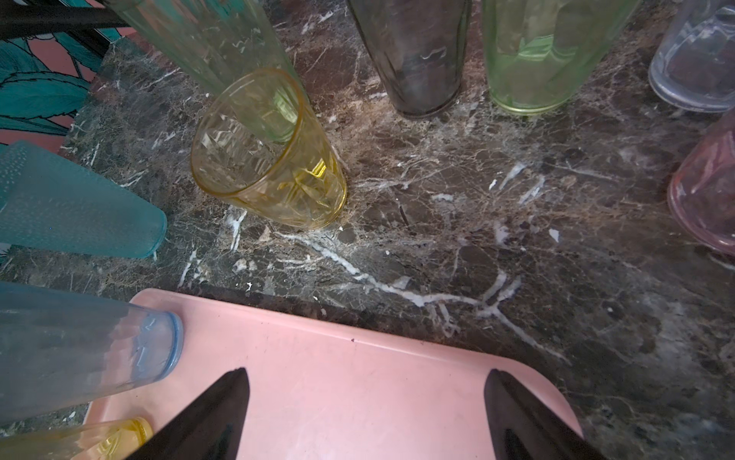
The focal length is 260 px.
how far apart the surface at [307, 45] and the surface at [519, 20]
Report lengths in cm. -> 25.1
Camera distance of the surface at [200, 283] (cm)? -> 25.9
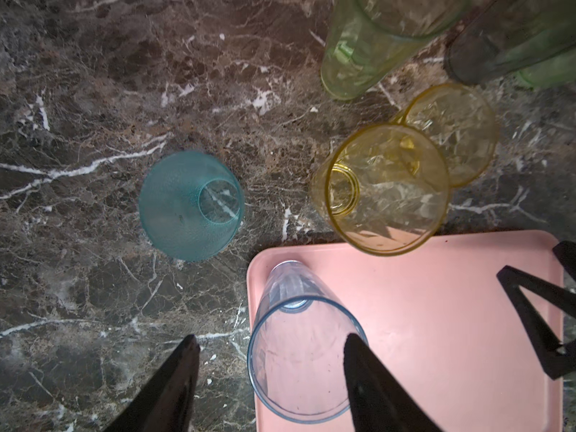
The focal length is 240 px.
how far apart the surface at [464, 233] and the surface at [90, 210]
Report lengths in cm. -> 46.6
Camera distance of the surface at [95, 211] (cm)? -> 28.3
